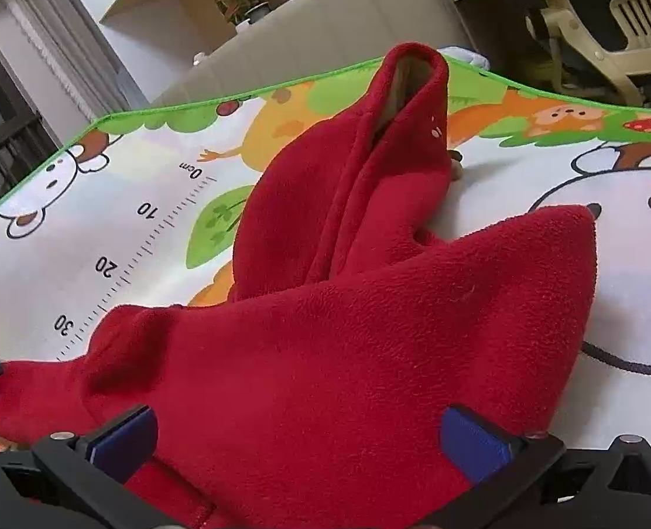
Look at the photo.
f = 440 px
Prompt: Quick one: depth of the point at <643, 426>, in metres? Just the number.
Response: 0.117

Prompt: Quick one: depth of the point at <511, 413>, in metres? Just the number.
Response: 0.130

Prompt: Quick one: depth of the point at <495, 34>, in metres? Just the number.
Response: 1.121

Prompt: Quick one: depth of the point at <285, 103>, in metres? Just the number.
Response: 0.683

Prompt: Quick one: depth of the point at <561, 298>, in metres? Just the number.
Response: 0.137

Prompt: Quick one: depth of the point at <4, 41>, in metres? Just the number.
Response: 2.005

